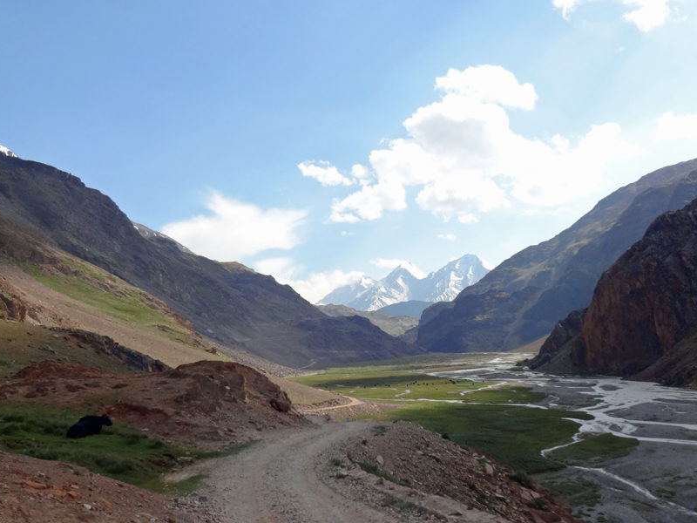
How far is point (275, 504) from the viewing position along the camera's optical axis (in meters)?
17.6

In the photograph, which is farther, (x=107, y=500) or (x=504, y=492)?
(x=504, y=492)

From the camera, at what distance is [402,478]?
2402 centimetres

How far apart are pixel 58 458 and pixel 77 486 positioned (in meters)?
3.94

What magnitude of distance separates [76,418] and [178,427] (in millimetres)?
4910

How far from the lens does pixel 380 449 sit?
27854 mm

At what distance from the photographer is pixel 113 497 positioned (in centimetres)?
1575

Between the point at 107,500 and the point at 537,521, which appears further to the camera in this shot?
the point at 537,521

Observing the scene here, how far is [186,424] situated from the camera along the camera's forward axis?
29.1m

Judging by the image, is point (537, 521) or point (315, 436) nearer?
point (537, 521)

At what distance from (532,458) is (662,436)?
57.3ft

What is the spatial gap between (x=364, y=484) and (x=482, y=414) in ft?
202

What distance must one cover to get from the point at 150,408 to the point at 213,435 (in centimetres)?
423

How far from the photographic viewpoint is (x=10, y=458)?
16.8 metres

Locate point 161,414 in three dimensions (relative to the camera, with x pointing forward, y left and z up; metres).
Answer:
(29.70, 10.27, -8.42)

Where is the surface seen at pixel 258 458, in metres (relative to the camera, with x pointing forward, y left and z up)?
(24.91, 4.17, -9.13)

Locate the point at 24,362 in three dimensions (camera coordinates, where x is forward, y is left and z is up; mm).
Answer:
(43891, 26119, -8133)

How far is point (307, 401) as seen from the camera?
7939 cm

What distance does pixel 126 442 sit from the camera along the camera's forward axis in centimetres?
2447

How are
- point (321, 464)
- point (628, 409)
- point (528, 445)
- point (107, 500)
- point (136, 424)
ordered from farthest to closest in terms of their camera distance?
point (628, 409) > point (528, 445) > point (136, 424) > point (321, 464) > point (107, 500)

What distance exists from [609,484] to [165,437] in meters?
31.0

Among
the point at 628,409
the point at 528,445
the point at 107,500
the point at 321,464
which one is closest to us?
the point at 107,500

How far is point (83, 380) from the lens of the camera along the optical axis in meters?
35.3
